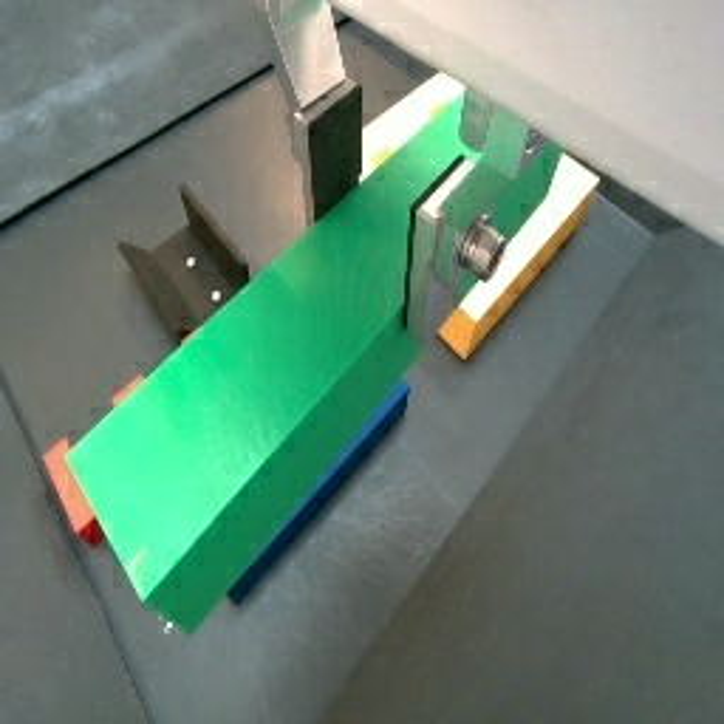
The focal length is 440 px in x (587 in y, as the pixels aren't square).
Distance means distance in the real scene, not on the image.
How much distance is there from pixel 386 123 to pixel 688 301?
0.35 metres

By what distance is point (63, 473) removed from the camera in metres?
0.36

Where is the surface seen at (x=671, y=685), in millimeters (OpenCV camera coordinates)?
(151, 115, 208)

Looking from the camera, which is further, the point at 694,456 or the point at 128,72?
the point at 128,72

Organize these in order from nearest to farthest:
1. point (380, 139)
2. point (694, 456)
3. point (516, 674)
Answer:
point (516, 674)
point (694, 456)
point (380, 139)

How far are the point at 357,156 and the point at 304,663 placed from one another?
0.29 meters

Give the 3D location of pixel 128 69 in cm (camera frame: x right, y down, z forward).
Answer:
(-29.5, -28.8, 57.3)

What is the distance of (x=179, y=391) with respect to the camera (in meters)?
0.12

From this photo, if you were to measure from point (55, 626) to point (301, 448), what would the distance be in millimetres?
302

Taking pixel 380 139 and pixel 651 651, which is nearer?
pixel 651 651

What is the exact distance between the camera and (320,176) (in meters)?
0.15

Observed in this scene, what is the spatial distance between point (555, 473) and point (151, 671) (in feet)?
1.09

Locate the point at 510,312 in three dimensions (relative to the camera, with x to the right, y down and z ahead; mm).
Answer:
(172, -41, 485)

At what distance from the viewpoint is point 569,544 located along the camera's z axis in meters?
0.30

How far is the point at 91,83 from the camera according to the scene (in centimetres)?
55.4

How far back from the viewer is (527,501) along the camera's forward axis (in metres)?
0.34

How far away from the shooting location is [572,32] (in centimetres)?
5.8

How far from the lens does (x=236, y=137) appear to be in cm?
60.1

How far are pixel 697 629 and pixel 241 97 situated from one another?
2.174 ft

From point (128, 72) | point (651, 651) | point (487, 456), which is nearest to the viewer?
point (651, 651)

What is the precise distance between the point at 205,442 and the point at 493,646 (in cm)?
23.6

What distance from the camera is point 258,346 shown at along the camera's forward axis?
0.13 m

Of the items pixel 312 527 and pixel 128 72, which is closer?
pixel 312 527
